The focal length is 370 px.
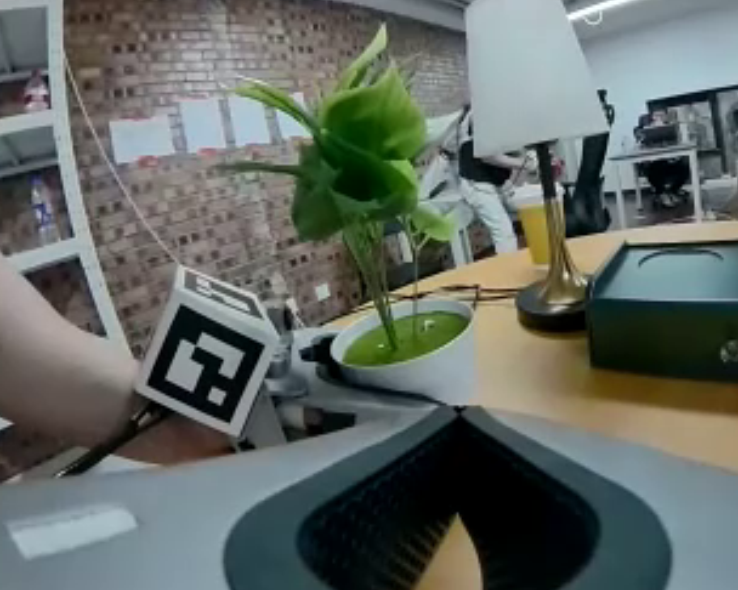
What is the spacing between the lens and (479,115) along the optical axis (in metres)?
0.34

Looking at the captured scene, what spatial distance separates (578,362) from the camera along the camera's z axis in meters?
0.32

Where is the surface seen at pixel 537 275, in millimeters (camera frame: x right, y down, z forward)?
(282, -27, 579)

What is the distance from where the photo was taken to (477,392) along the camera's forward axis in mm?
340

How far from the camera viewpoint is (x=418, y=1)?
275.0 cm

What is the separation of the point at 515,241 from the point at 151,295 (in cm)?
202.3

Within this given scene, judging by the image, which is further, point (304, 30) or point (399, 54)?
point (399, 54)

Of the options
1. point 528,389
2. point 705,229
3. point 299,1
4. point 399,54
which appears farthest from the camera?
point 399,54

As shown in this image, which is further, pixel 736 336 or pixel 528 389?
pixel 528 389

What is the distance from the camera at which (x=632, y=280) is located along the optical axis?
270mm

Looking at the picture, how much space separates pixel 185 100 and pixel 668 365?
92.80 inches

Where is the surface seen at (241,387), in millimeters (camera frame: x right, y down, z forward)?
(-75, 54, 221)

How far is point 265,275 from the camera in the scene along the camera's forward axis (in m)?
2.29

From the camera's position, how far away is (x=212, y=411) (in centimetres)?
21.9

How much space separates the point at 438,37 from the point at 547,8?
3.52 m

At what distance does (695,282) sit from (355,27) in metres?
3.05

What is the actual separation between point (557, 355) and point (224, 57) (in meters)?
2.42

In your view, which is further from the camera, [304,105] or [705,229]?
[304,105]

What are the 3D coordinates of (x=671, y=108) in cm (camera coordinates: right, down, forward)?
(402.1, -244.8, 346.8)

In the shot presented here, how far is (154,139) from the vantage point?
1.80m

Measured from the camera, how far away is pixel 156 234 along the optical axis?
1.89 metres

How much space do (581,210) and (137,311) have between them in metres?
2.44

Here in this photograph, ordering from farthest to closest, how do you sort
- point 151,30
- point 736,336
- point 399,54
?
point 399,54, point 151,30, point 736,336
